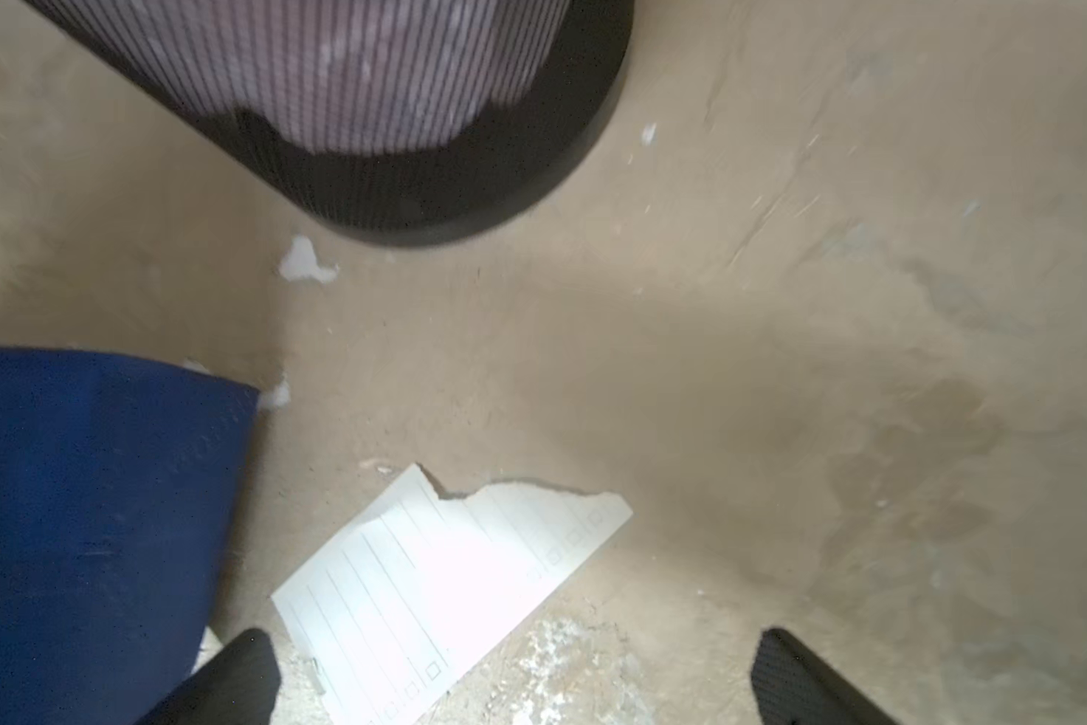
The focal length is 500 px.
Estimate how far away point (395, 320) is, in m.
0.217
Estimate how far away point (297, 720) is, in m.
0.191
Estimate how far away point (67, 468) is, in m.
0.142
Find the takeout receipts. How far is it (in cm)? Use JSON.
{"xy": [443, 601], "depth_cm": 18.9}
